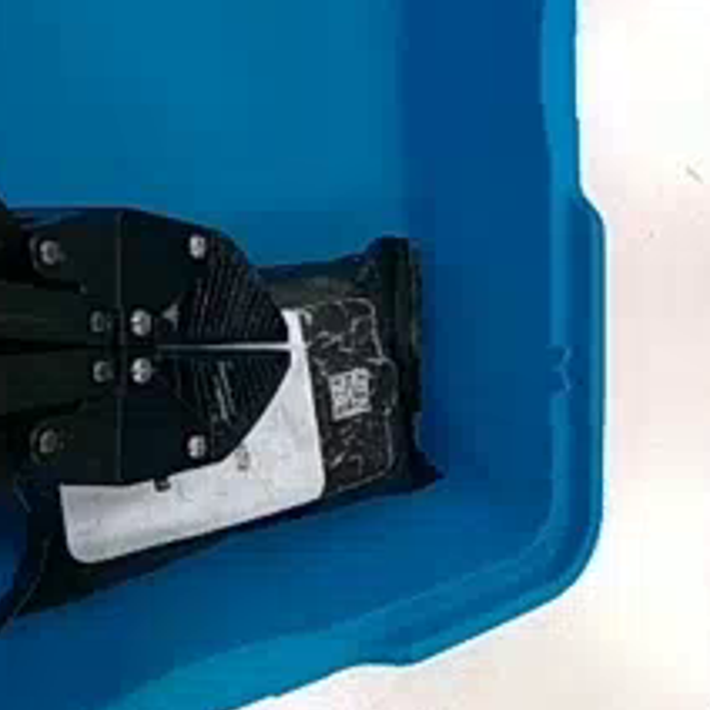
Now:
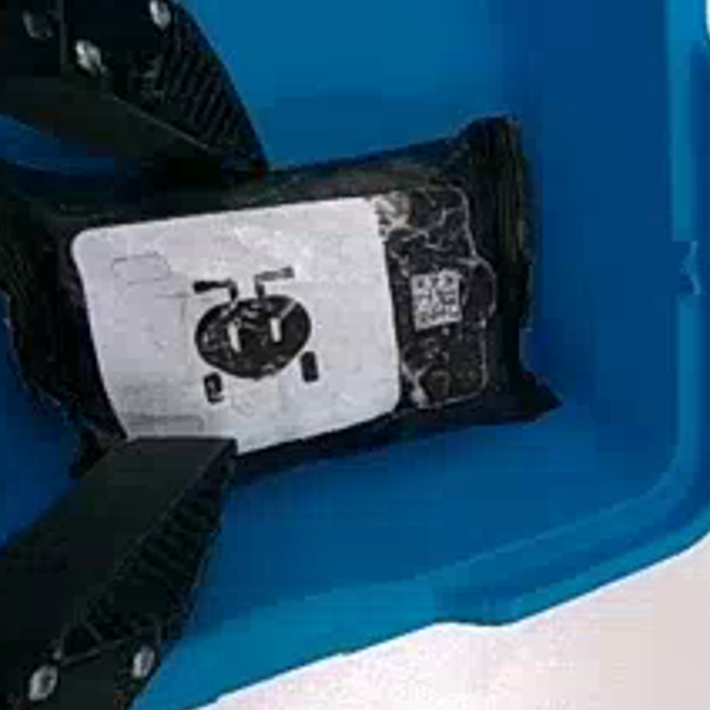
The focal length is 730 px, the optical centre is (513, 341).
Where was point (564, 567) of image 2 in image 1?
[459, 614]
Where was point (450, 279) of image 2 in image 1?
[361, 376]
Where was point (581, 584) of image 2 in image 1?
[473, 628]
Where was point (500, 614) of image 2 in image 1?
[407, 655]
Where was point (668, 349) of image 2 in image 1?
[543, 432]
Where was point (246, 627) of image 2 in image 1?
[190, 675]
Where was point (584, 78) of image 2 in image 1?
[480, 208]
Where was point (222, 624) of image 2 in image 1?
[169, 673]
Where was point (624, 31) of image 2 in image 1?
[516, 178]
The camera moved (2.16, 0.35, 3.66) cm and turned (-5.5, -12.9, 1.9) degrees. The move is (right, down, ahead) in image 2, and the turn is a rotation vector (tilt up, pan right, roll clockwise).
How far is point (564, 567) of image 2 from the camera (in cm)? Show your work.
In image 1: (459, 614)
Lens distortion: small
Corrected for the turn = (459, 614) rotated by (5.5, 12.9, -1.9) degrees = (631, 538)
Shift in x = 631 - 564 = 67 px
Pixels from centre = 631 - 513 = 118 px
Depth = (focal length * move right - pixels from centre * move ahead) / shift = (730 * 2.16 - 118 * 3.66) / 67 = (1576.8 - 431.88) / 67 = 1144.92 / 67 = 17.1 cm
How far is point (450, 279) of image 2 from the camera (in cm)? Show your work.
In image 1: (361, 376)
Lens distortion: small
Corrected for the turn = (361, 376) rotated by (5.5, 12.9, -1.9) degrees = (528, 308)
Shift in x = 528 - 450 = 78 px
Pixels from centre = 528 - 513 = 15 px
Depth = (focal length * move right - pixels from centre * move ahead) / shift = (730 * 2.16 - 15 * 3.66) / 78 = (1576.8 - 54.9) / 78 = 1521.9 / 78 = 19.5 cm
